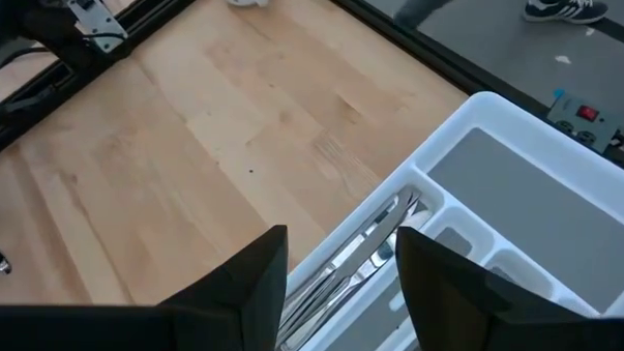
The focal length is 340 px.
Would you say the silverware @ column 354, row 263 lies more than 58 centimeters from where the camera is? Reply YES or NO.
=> NO.
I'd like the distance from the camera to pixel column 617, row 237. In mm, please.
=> It's about 330 millimeters away.
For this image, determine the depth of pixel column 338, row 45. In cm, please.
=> About 50.3 centimeters from the camera.
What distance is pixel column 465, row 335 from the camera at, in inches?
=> 2.6 inches or so.
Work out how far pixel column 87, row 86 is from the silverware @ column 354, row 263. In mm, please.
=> 549 millimeters
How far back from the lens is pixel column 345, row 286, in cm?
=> That's 35.8 centimeters.
